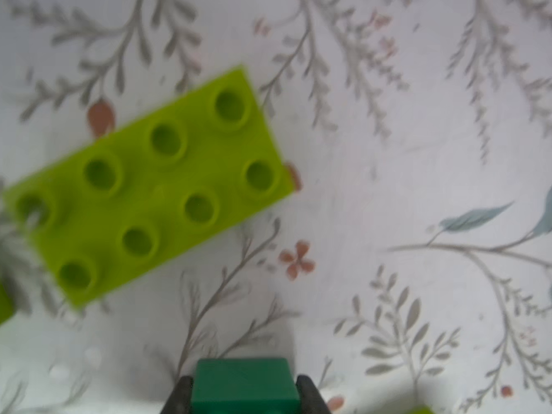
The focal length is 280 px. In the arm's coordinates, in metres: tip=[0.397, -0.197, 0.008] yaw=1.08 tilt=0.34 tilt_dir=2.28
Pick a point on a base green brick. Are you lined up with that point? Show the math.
Base green brick: pixel (244, 401)
Going straight down, the gripper lands at: (248, 389)
Gap right in the picture ~ -0.004 m
Gap up in the picture ~ 0.012 m (as if seen from straight overhead; perspective puts the point's pixel below the landing spot)
Picture right, in the arm's axes = (cos(yaw), sin(yaw)) = (cos(1.08), sin(1.08)) = (0.471, 0.882)
Picture up, in the arm's axes = (-sin(yaw), cos(yaw)) = (-0.882, 0.471)
Move = gap right * picture right + gap up * picture up = -0.004 * (0.471, 0.882) + 0.012 * (-0.882, 0.471) = (-0.012, 0.002) m
Target = tip + move = (0.397, -0.197) + (-0.012, 0.002) = (0.385, -0.195) m
Distance to move = sqrt((-0.012)**2 + 0.002**2) = 0.012 m
Lined up (within 0.02 m)? 0.012 < 0.02, so yes
